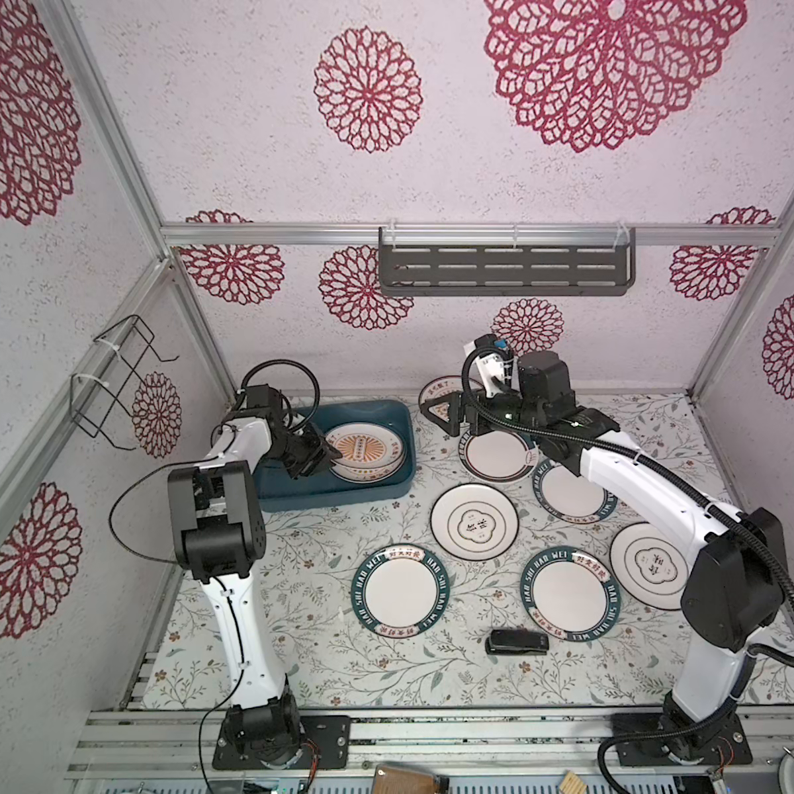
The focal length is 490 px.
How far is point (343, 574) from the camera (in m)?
0.935
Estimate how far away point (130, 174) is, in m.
0.848
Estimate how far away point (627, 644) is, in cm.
85.2
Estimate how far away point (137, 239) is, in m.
0.919
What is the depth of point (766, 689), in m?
0.808
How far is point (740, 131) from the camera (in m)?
0.835
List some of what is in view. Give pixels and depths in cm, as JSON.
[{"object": "white plate cloud emblem", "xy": [472, 522], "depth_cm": 100.5}, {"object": "black small device", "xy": [499, 641], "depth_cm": 81.3}]
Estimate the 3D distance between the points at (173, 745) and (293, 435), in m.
0.525
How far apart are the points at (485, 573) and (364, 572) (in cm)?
23.0
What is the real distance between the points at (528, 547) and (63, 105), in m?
1.047
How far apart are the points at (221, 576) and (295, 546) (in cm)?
37.7
